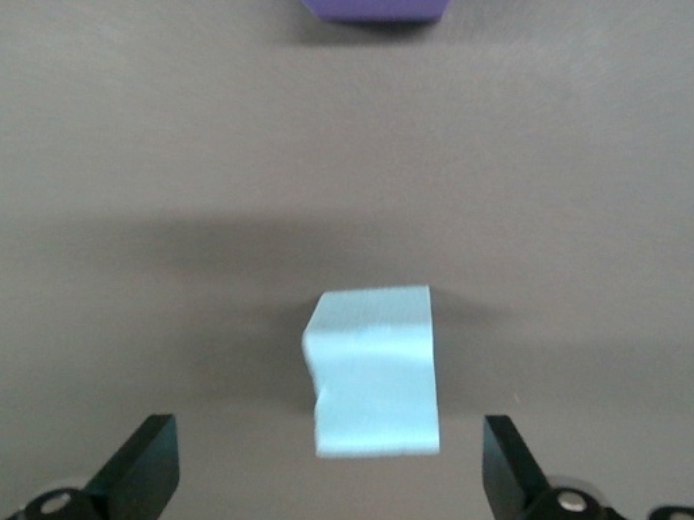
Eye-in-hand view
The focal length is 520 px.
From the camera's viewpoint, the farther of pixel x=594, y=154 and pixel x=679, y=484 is pixel x=679, y=484.
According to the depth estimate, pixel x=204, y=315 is 30.5 cm from the camera.
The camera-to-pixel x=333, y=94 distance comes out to 26.6 cm.
